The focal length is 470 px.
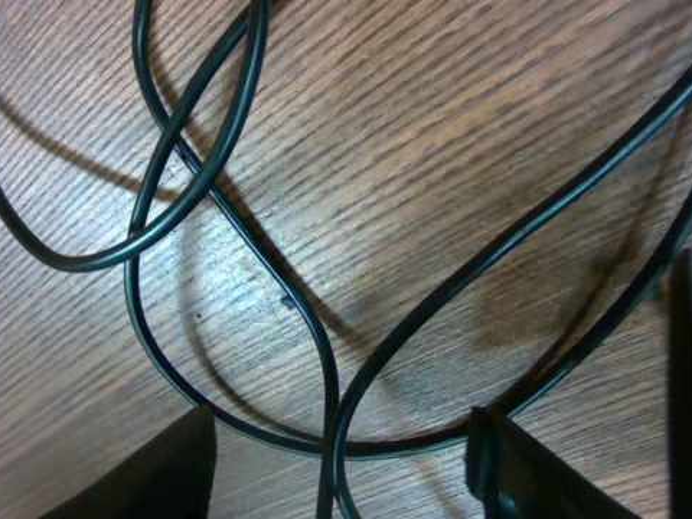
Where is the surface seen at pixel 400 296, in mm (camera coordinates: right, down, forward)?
(13, 9, 115)

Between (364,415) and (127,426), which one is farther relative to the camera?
(127,426)

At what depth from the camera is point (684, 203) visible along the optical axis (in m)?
0.093

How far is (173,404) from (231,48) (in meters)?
0.104

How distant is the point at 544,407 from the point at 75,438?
0.151 meters

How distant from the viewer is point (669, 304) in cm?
9.9

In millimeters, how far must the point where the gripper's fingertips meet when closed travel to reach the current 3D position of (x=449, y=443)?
40

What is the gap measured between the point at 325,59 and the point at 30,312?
0.405ft

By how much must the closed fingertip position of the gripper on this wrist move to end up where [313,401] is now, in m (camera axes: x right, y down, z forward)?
(-0.009, 0.005, 0.035)

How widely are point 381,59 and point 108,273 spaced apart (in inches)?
3.83

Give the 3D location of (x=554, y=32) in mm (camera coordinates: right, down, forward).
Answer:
(41, -45, 91)

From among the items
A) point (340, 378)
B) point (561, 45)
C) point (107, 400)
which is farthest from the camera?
point (107, 400)

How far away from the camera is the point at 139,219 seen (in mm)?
125

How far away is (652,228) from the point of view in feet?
0.314

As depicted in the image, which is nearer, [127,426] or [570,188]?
[570,188]

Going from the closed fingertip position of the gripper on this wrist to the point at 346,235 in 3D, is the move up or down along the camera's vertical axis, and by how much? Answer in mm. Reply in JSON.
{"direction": "up", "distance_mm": 40}

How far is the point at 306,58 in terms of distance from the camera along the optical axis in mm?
105

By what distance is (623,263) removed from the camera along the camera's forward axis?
0.325 ft

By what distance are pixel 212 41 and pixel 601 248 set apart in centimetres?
10.0

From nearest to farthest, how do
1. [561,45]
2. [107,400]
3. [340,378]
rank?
[561,45] < [340,378] < [107,400]

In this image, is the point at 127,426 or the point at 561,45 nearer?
the point at 561,45

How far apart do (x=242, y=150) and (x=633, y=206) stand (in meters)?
0.089

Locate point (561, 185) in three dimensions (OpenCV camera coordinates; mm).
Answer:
(46, -16, 98)

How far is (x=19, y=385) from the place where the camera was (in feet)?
0.527

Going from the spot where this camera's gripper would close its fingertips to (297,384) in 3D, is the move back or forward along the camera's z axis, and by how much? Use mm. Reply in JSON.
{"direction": "forward", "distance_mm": 35}

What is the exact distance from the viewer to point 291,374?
129 millimetres

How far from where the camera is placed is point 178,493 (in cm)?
7.5
